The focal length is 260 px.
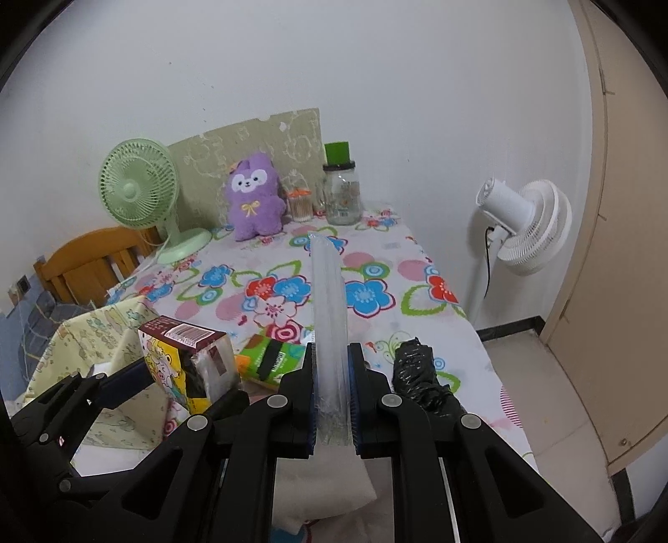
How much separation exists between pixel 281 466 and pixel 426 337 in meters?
0.208

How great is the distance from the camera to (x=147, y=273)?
1.710 ft

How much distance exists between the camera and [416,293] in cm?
34.9

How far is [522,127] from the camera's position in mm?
529

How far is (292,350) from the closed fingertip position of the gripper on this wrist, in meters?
0.140

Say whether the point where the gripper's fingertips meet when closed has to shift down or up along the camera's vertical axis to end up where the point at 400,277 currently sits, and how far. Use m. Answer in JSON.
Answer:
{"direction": "up", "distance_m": 0.049}

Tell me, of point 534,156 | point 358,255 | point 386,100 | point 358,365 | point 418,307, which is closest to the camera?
point 358,365

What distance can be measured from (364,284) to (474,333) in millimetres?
175

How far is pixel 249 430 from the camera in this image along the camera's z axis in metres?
0.063

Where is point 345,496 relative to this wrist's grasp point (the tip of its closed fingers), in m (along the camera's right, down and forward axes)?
(0.009, 0.114, 0.009)

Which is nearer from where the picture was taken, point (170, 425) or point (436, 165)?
point (170, 425)

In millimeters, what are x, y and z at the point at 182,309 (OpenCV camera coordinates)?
(-254, 40, 383)

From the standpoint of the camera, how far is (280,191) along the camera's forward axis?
0.643 meters

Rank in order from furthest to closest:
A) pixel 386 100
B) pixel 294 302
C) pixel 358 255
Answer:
pixel 386 100, pixel 358 255, pixel 294 302

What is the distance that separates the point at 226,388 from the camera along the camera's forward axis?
0.108 meters

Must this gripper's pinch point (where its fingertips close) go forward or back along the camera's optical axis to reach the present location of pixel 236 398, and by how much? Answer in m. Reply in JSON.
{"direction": "back", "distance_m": 0.021}

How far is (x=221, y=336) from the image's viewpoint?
4.29 inches

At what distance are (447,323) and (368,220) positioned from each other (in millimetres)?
355

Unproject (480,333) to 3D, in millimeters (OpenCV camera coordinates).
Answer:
(695, 223, 1049)

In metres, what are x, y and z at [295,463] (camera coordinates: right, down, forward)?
(-0.028, 0.138, 0.164)

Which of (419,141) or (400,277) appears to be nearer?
(400,277)

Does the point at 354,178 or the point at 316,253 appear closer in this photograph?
the point at 316,253

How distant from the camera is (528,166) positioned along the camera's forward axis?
1.980ft

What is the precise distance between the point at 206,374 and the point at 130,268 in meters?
0.911

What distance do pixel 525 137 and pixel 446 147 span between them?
320mm

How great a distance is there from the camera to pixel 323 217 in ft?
2.088
